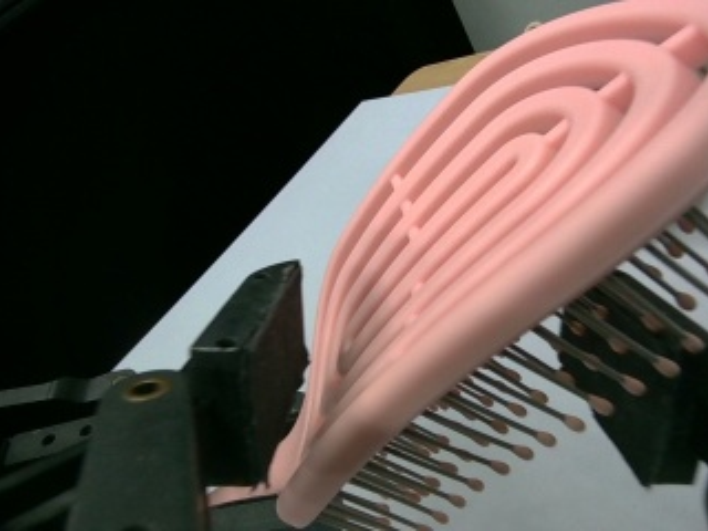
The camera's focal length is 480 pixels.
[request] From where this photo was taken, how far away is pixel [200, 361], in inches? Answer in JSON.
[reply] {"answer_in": 3.4}
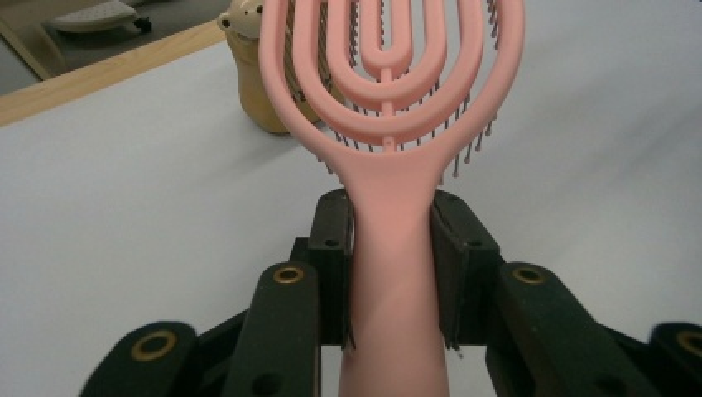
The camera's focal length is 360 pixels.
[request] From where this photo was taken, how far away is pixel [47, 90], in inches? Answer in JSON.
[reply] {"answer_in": 14.4}
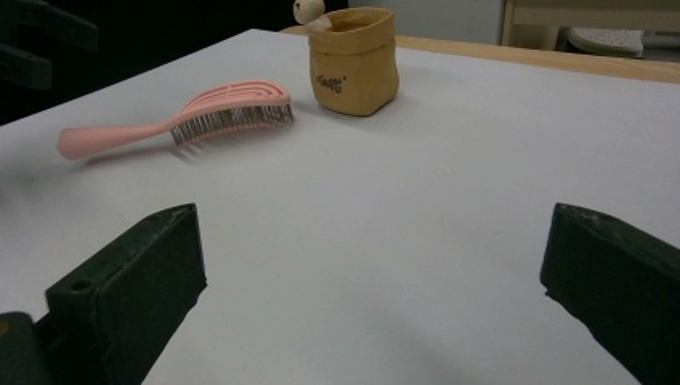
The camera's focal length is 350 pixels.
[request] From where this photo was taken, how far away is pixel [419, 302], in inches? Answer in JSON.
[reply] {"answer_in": 6.6}
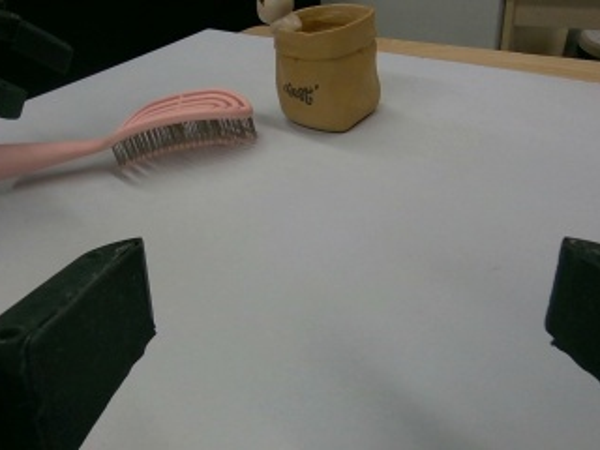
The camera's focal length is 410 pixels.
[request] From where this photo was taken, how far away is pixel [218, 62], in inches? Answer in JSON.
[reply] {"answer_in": 20.4}
